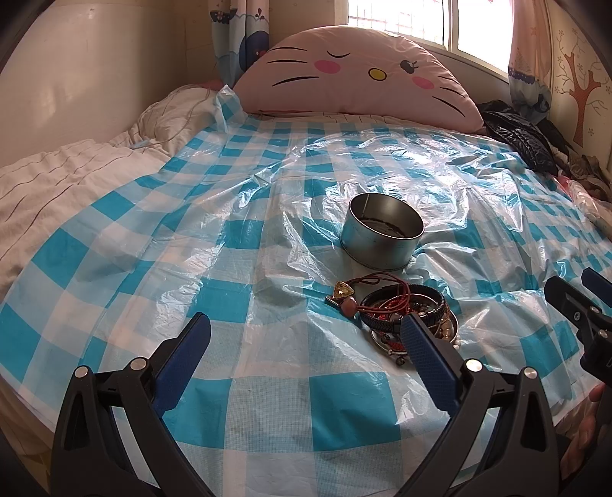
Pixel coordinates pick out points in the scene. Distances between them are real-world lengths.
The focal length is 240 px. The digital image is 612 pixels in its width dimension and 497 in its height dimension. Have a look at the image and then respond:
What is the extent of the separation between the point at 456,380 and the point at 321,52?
40.10 inches

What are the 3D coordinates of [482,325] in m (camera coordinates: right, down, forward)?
(0.178, 0.077, 0.176)

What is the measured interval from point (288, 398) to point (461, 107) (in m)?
1.126

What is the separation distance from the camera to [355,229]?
0.258 m

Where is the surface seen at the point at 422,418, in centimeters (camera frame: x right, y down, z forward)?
(8.1, 11.5, 11.5)

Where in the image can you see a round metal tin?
(383,233)

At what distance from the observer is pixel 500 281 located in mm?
240

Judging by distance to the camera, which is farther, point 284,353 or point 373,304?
point 373,304

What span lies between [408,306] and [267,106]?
2.863 ft

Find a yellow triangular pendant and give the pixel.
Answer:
[343,291]

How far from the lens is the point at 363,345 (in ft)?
0.565

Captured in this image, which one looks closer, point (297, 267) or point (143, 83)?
point (297, 267)

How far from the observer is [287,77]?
2.336ft

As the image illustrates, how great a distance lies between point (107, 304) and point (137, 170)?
0.938ft

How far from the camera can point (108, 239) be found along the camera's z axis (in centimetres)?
19.2

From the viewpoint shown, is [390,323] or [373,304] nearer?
[390,323]

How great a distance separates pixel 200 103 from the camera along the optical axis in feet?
1.996

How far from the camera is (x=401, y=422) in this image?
0.373 feet

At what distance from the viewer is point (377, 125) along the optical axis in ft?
2.428
